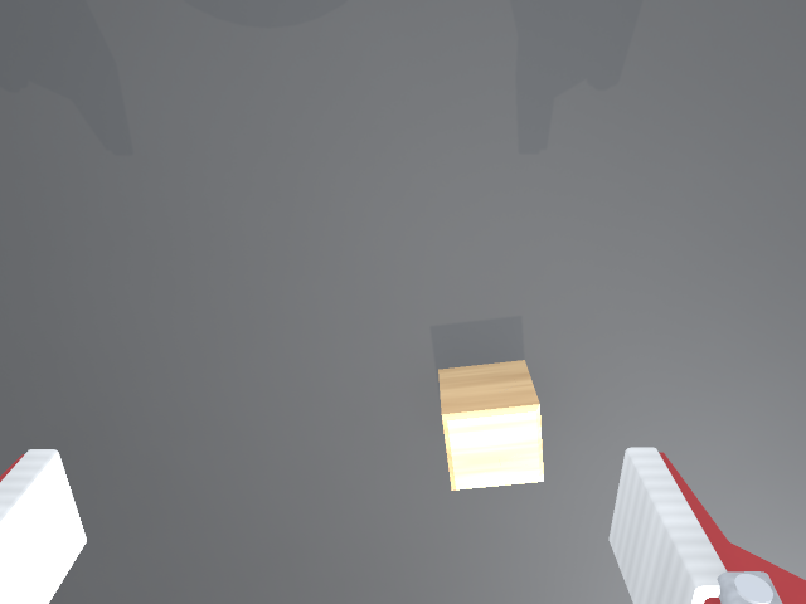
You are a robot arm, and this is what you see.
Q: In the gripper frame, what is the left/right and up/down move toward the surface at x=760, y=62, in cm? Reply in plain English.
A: Move 11.1 cm right and 7.1 cm up.
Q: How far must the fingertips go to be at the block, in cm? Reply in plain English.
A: About 8.0 cm straight-line.
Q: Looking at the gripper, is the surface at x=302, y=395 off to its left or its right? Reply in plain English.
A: Confirmed: left.
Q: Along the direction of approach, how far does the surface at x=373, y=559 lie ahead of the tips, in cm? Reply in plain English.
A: Around 9.1 cm forward.
